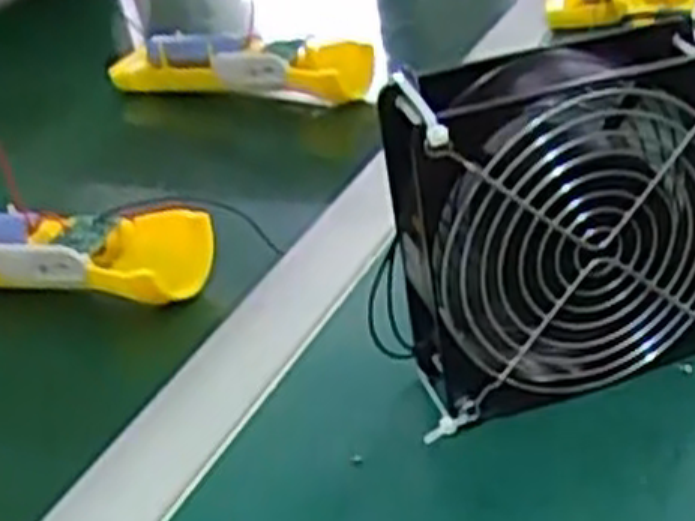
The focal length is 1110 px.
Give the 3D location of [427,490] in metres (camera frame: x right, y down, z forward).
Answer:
(0.027, 0.080, 0.387)

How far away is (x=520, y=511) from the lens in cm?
36.6

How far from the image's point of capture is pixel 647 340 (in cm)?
40.8

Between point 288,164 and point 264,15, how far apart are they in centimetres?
87.0

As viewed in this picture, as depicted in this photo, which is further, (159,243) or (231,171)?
(231,171)

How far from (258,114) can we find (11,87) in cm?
28.3

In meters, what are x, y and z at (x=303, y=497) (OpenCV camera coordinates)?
(-0.015, 0.083, 0.393)

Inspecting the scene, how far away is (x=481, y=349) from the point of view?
0.389m

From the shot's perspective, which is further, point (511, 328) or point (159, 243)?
point (159, 243)

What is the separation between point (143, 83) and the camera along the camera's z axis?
73.5cm

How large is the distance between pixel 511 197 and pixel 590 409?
0.100 meters

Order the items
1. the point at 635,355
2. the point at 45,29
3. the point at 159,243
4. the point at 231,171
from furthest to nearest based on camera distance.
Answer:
the point at 45,29, the point at 231,171, the point at 159,243, the point at 635,355

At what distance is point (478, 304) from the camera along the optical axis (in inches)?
14.95

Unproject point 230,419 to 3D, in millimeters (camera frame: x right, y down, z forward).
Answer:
(-43, 61, 438)

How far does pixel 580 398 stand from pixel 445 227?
95mm

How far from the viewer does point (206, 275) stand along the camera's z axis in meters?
0.525

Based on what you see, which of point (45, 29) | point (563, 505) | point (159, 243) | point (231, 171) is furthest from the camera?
point (45, 29)

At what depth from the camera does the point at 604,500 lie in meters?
0.365

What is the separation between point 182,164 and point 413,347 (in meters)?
0.357

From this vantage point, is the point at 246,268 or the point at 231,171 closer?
the point at 246,268

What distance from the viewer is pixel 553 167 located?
0.360 meters

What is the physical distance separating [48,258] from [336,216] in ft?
0.406

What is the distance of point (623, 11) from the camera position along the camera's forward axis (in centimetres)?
62.5
